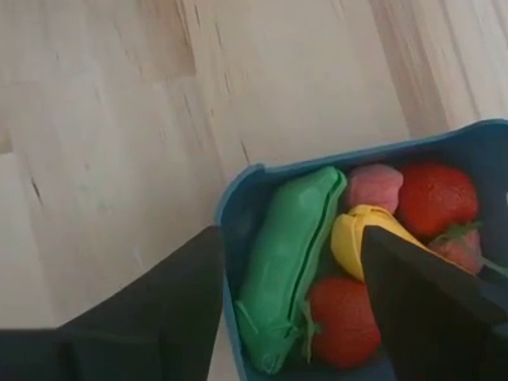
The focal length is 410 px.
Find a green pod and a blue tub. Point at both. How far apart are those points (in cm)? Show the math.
Green pod: at (293, 236), depth ≈ 17.7 cm
Blue tub: at (489, 148), depth ≈ 19.3 cm
Difference across the image ≈ 10.2 cm
Depth difference = 19.3 − 17.7 = 1.6 cm
Total distance = √(difference across the image² + depth difference²) = √(10.2² + 1.6²) = 10.3 cm
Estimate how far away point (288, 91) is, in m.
0.223
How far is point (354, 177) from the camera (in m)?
0.202
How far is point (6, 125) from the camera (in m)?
0.188
